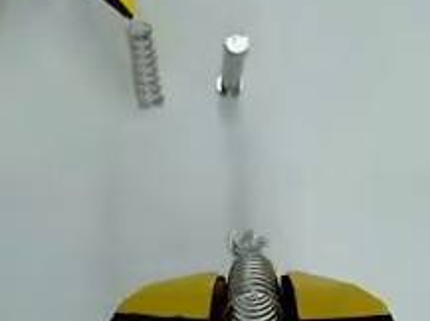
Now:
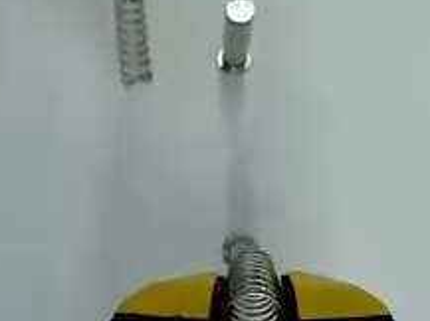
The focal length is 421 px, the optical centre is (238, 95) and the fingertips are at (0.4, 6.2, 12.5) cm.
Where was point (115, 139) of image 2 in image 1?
[132, 156]
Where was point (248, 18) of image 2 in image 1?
[243, 49]
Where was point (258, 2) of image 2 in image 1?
[252, 36]
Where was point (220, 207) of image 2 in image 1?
[222, 215]
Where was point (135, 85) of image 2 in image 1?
[148, 109]
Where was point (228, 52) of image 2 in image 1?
[226, 78]
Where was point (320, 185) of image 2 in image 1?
[308, 191]
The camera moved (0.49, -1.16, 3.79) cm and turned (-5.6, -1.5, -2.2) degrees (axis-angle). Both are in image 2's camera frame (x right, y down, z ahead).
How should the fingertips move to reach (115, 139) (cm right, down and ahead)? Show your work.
In image 1: (132, 156)
Lens distortion: small
Without the rotation = (132, 156) rotated by (5.6, 1.5, 2.2) degrees = (143, 110)
Shift in y = 110 - 139 = -29 px
Pixels from centre = 110 - 95 = 15 px
Depth = (focal length * move down - pixels from centre * move ahead) / shift = (421 * (-1.16) - 15 * 3.79) / (-29) = (-488.36 - 56.85) / (-29) = -545.21 / (-29) = 18.8 cm
Right of the camera ~ -5.7 cm
Down from the camera ~ 2.1 cm
From the fingertips = (right, down, depth) - fingertips = (-5.7, 2.1, 18.8) - (0.4, 6.2, 12.5) = (-6.1, -4.1, 6.3) cm
Between the fingers? no
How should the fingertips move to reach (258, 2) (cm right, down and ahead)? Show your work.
In image 1: (252, 36)
Lens distortion: small
Without the rotation = (252, 36) rotated by (5.6, 1.5, 2.2) degrees = (267, -6)
Shift in x = 267 - 258 = 9 px, too small to triangulate
Depth by eye ~ 22.3 cm
Right of the camera = (x - centre x) * depth / focal length = (258 - 238) * 22.3 / 421 = 1.1 cm
Down from the camera = (y - centre y) * depth / focal length = (2 - 95) * 22.3 / 421 = -4.9 cm
From the fingertips = (right, down, depth) - fingertips = (1.1, -4.9, 22.3) - (0.4, 6.2, 12.5) = (0.7, -11.1, 9.8) cm
Between the fingers? no
